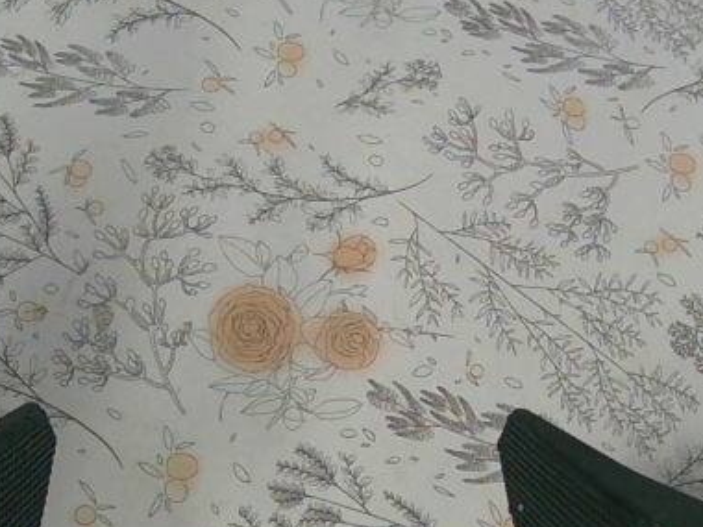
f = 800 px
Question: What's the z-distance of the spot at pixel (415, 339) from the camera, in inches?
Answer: 13.7 inches.

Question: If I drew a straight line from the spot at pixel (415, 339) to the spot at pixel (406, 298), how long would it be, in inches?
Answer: 0.7 inches.

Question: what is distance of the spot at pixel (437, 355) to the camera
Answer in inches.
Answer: 13.6 inches.

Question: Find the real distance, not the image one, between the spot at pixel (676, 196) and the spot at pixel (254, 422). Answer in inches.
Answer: 8.8 inches.

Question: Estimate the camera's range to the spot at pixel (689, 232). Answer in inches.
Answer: 15.1 inches.

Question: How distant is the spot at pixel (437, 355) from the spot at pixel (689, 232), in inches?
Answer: 5.4 inches.

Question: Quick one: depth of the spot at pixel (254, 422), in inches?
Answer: 12.8 inches.

